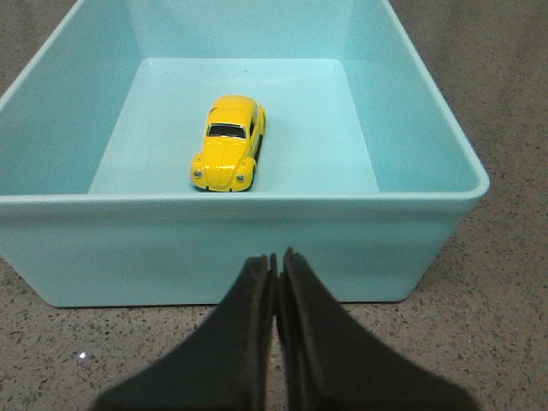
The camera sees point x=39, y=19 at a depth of 53.9 cm.
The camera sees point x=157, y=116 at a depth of 38.7 cm.
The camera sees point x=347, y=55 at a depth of 44.4 cm.
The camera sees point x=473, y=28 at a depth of 54.4 cm.
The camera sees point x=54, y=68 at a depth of 27.5 cm.
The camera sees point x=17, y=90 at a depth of 23.5 cm.
